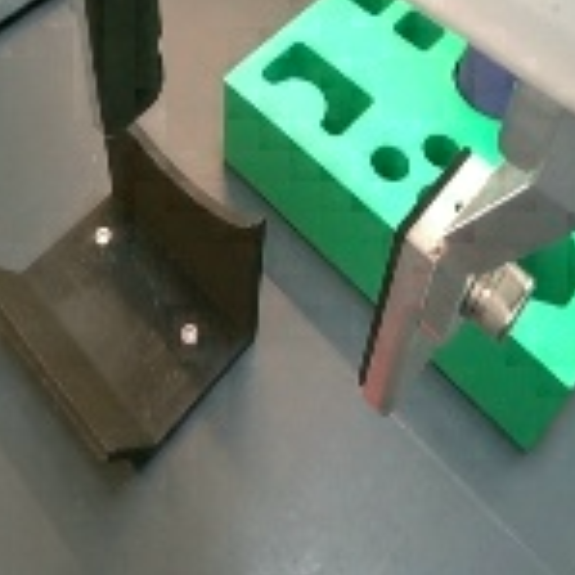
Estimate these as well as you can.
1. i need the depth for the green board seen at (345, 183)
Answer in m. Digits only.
0.338
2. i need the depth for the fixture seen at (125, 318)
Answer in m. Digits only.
0.333
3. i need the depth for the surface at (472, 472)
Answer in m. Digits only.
0.320
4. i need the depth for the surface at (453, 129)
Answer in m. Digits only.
0.366
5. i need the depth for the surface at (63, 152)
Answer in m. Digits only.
0.397
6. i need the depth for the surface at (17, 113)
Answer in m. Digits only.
0.412
